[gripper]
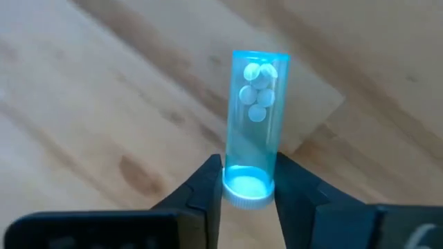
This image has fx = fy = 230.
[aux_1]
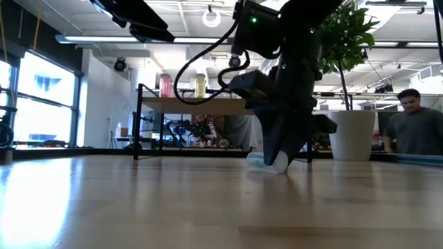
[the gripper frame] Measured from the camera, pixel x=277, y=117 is 3.5 inches away.
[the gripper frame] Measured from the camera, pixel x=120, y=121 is 5.2 inches away.
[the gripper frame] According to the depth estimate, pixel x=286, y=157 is 4.0 inches from the camera.
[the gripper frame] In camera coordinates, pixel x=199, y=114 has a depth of 4.6 inches.
